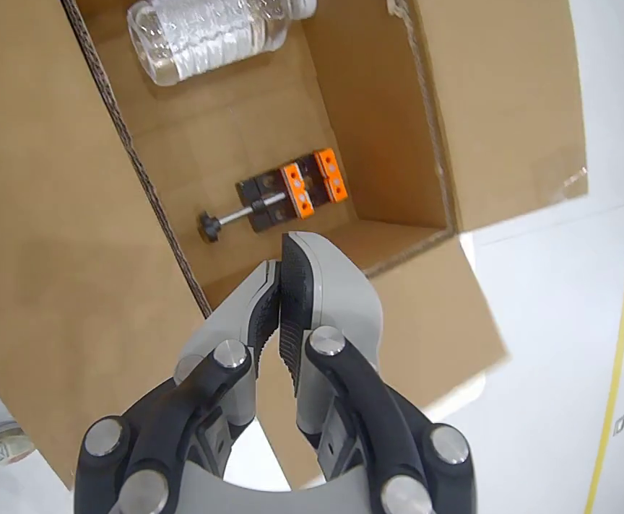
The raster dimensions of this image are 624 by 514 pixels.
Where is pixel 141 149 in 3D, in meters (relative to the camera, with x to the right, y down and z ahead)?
(-0.177, -0.107, 0.352)

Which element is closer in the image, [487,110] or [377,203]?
[487,110]

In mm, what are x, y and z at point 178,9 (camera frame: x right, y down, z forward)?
(-117, -216, 290)

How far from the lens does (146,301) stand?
22.5cm

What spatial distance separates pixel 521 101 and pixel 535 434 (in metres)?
2.079

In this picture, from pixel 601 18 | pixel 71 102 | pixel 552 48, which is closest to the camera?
pixel 71 102

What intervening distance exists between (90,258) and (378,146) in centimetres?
27.6

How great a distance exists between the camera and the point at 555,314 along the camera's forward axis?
1.723 metres

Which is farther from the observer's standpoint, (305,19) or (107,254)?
(305,19)

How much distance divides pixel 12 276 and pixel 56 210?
0.044m

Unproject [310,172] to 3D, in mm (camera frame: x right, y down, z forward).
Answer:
(-1, -89, 399)

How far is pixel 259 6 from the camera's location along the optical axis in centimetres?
31.9

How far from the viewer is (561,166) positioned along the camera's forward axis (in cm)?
31.0

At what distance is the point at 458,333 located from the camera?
33.9cm

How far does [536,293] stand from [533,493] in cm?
112.6

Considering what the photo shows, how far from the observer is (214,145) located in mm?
380

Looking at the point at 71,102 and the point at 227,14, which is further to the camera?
the point at 227,14

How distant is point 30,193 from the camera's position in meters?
0.183

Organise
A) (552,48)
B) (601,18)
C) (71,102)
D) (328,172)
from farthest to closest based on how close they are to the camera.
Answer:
(601,18), (328,172), (552,48), (71,102)

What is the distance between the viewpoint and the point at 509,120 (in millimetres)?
293

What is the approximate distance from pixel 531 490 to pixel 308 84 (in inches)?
93.53

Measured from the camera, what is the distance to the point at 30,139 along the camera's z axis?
0.585ft

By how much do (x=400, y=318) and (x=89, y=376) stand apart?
238 millimetres
